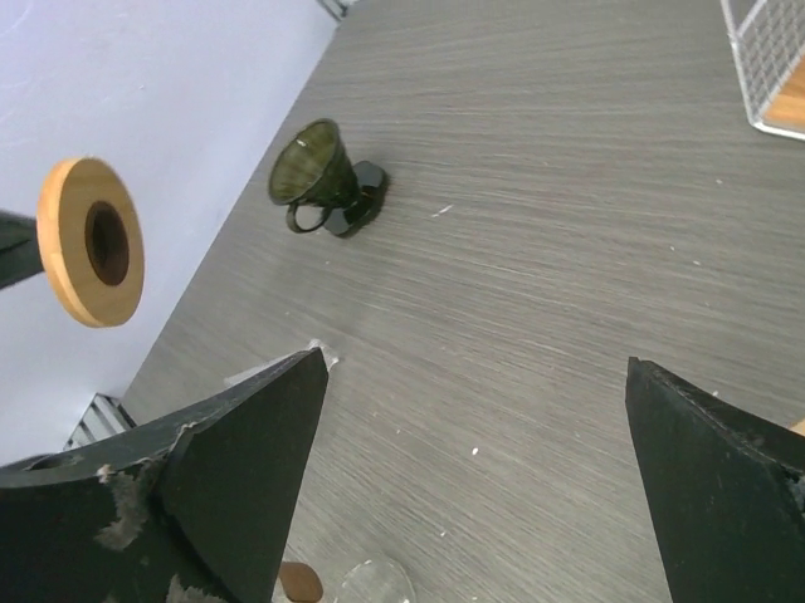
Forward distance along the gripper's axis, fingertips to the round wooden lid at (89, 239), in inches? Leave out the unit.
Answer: 6.9
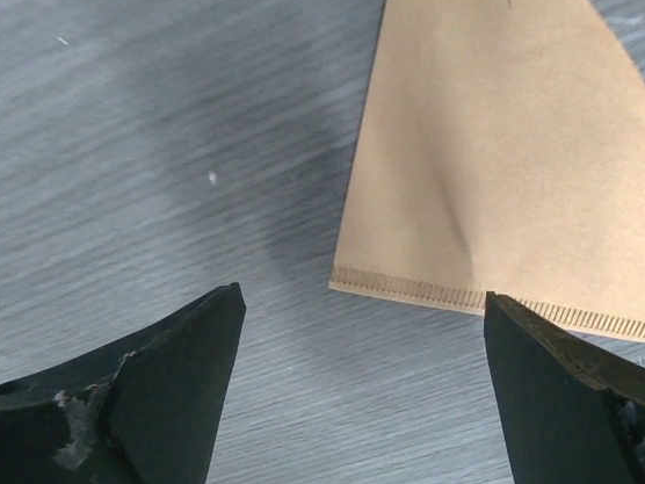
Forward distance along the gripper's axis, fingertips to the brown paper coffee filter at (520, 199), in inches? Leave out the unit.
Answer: 1.2
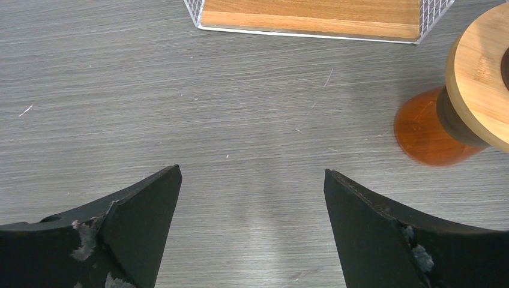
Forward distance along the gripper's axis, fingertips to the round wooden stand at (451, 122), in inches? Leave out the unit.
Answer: 3.1
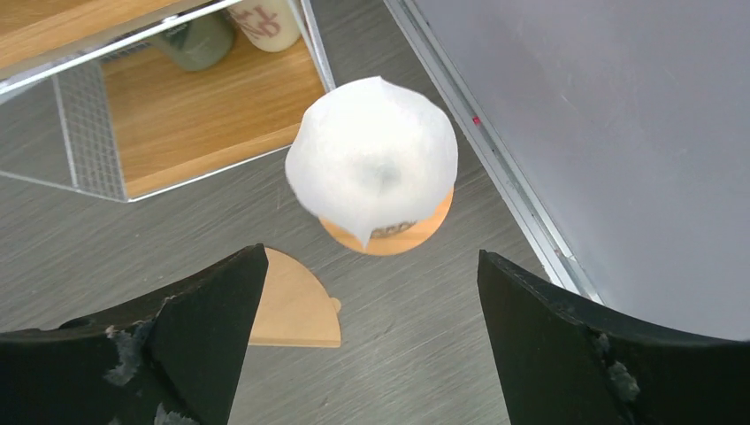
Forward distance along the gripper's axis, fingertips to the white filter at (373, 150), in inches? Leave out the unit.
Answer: 4.0
